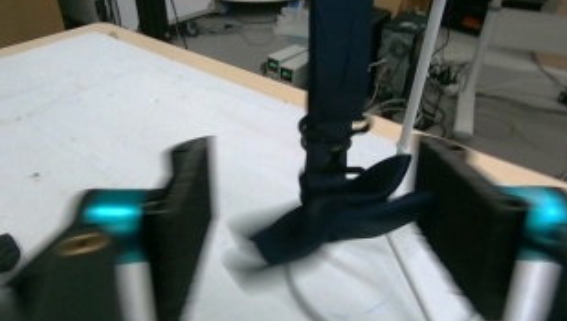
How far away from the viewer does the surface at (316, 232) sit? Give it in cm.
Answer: 12.9 centimetres
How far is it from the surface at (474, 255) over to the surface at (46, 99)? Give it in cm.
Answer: 49.5 centimetres
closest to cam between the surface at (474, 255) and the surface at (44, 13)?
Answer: the surface at (474, 255)
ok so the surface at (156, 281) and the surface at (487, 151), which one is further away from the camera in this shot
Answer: the surface at (487, 151)
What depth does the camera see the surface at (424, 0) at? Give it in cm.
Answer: 236.7 centimetres
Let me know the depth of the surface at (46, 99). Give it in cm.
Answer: 45.3 centimetres
